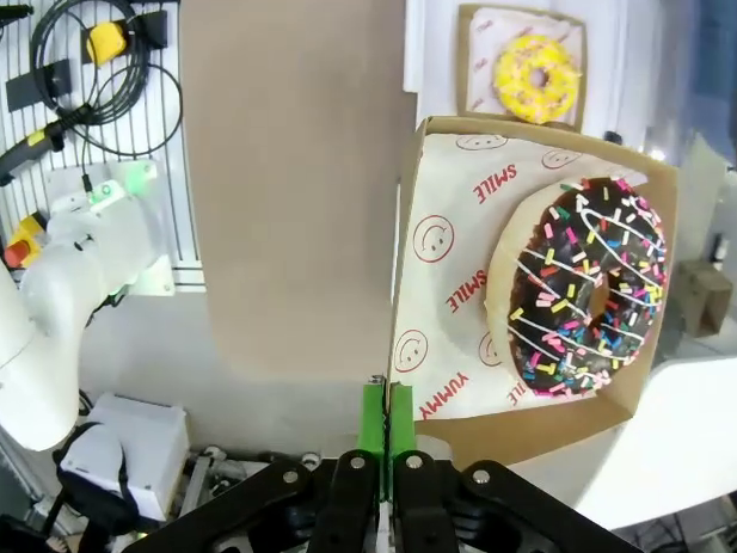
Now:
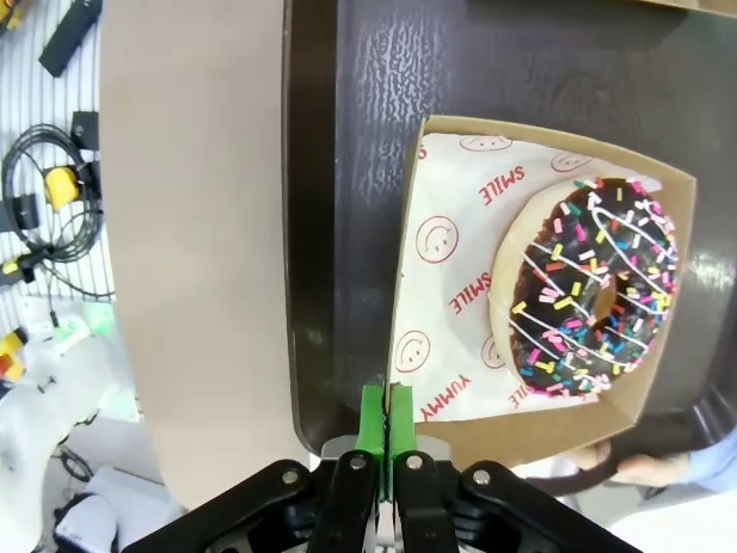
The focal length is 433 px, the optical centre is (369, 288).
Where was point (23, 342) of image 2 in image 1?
[42, 224]
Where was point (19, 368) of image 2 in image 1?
[37, 251]
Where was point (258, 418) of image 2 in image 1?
[335, 245]
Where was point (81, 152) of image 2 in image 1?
[133, 5]
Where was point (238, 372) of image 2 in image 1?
[318, 191]
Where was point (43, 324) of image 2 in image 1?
[69, 197]
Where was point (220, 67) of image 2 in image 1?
out of view
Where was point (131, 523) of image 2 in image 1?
[139, 450]
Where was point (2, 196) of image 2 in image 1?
[30, 67]
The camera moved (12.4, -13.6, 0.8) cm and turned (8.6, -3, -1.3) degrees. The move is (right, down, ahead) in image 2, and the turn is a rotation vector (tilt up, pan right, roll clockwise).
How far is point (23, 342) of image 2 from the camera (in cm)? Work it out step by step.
In image 1: (42, 224)
Lens distortion: too large to triangulate
Estimated depth ≈ 65.5 cm
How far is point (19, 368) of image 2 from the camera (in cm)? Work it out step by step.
In image 1: (37, 251)
Lens distortion: too large to triangulate
Estimated depth ≈ 63.0 cm
